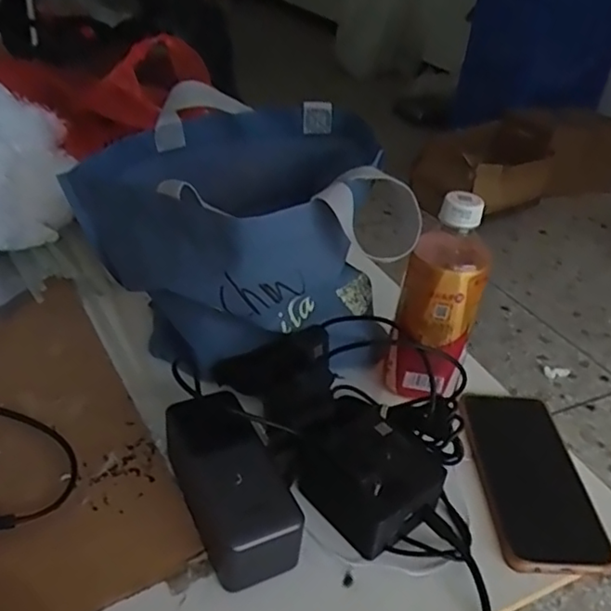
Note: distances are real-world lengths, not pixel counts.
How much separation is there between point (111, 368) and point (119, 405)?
0.160 feet

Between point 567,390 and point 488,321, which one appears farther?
point 488,321

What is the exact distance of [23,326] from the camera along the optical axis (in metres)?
0.620

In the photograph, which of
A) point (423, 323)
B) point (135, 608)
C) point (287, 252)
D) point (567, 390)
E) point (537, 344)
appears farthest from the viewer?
point (537, 344)

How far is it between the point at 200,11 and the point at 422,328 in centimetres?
75.3

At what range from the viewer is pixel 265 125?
0.562 meters

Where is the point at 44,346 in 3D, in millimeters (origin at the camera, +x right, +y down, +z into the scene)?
(-250, 40, 587)

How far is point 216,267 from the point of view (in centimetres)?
43.9

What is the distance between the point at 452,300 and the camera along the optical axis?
0.491m

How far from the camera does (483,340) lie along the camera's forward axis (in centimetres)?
212.1

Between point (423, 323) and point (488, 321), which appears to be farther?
point (488, 321)

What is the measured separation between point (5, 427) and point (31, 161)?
0.397 meters

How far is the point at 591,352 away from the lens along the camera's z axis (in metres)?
2.155

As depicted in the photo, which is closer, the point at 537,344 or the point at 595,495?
the point at 595,495

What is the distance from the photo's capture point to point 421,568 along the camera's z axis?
0.416 metres

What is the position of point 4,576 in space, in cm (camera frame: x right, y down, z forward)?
(-18.6, 16.7, 37.9)

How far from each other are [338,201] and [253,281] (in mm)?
85

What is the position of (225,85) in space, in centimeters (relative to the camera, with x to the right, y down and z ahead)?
(-14.0, -38.2, 106.7)

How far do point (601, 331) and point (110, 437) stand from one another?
7.213ft

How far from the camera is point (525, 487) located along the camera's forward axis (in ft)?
2.267

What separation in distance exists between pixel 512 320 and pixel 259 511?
2028 mm

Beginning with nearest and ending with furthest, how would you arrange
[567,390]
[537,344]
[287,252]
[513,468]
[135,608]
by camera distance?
[135,608] < [287,252] < [513,468] < [567,390] < [537,344]

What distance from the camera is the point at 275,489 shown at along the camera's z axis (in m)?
0.396
